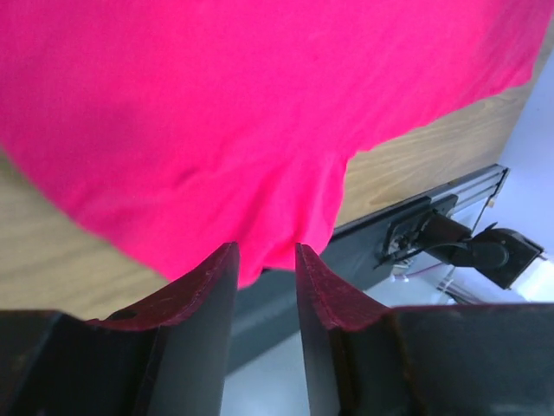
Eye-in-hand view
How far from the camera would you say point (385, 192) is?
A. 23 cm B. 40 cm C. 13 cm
B
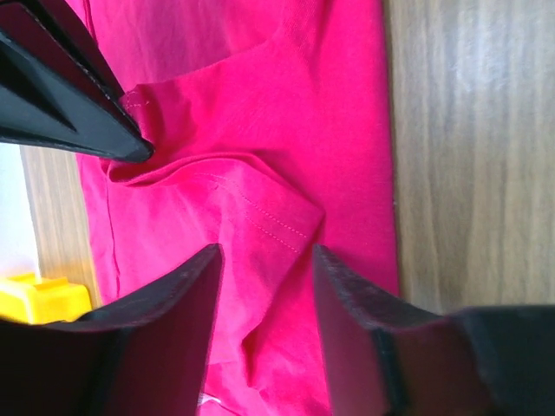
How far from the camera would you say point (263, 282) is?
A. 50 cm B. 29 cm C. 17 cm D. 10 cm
C
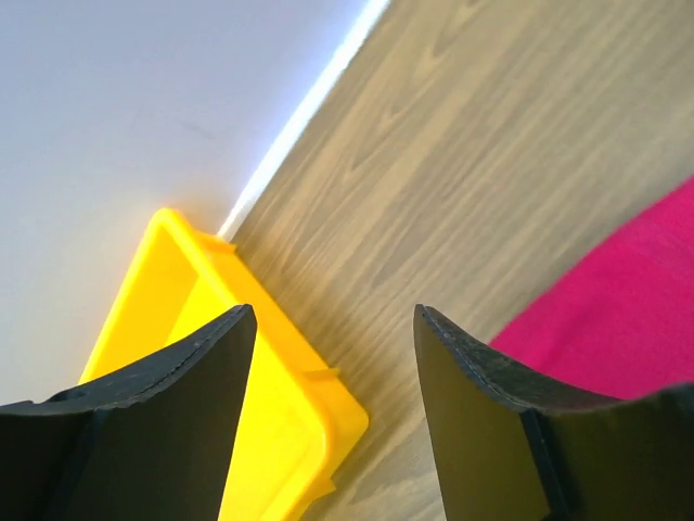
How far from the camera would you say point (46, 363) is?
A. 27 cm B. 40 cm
B
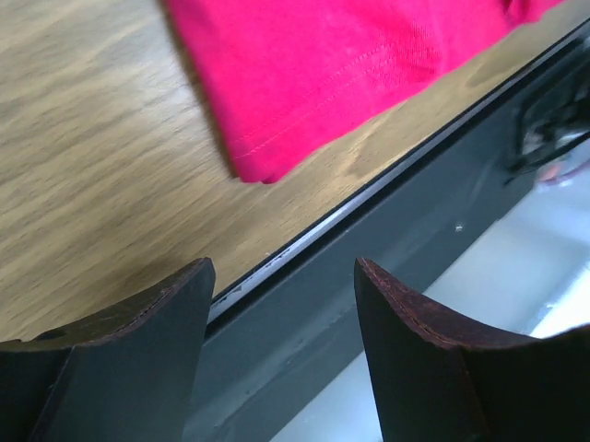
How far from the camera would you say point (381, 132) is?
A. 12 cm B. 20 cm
B
